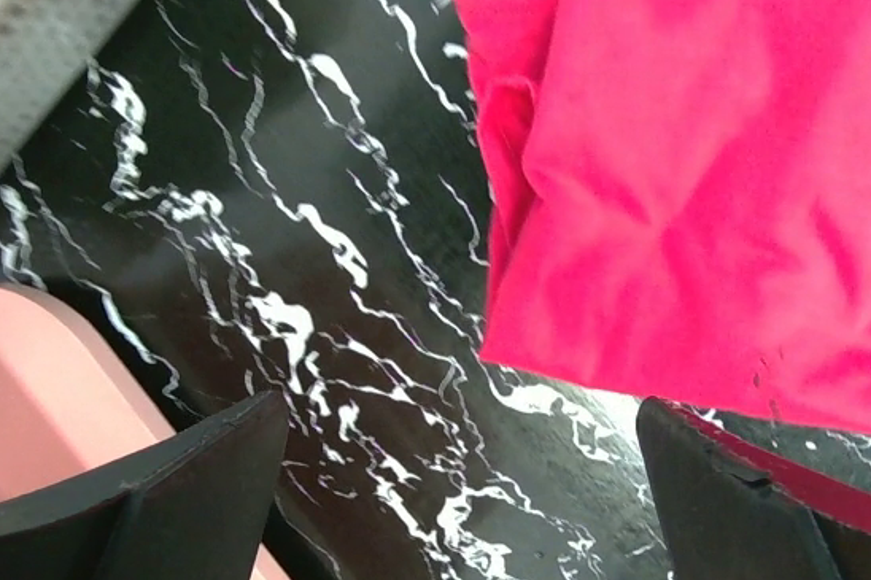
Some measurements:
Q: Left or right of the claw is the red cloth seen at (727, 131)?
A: right
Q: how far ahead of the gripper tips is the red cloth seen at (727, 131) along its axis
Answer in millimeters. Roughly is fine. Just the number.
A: 131
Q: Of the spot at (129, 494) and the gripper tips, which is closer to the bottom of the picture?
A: the spot at (129, 494)
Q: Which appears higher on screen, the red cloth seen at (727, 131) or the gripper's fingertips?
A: the red cloth seen at (727, 131)
